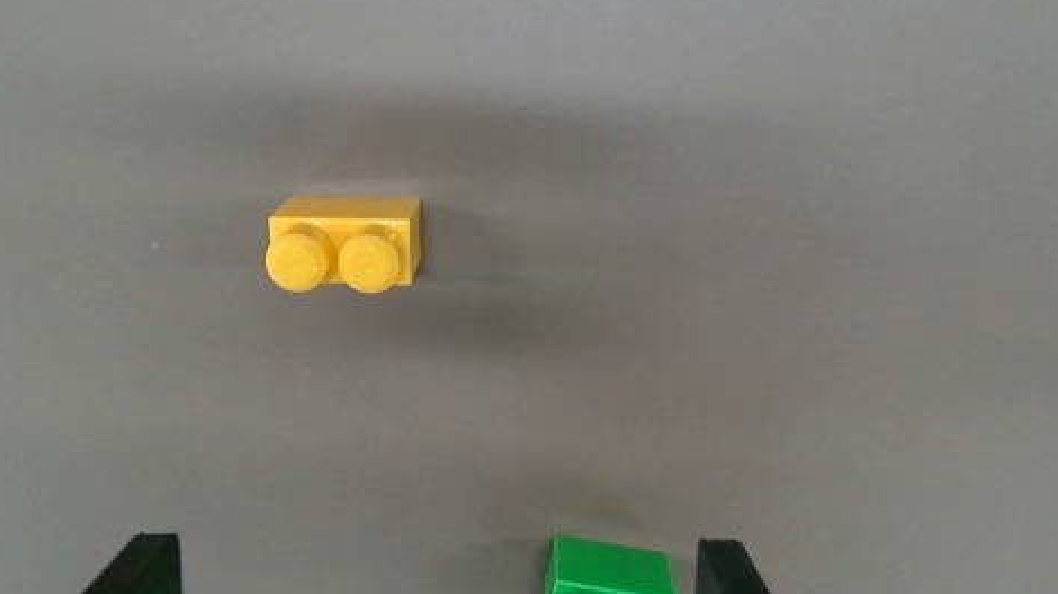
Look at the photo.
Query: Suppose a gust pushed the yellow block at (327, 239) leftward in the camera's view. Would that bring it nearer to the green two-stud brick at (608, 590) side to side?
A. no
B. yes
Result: A.
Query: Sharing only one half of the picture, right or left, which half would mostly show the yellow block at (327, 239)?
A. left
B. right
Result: A.
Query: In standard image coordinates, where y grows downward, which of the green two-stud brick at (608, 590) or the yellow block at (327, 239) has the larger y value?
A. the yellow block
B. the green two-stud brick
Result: B.
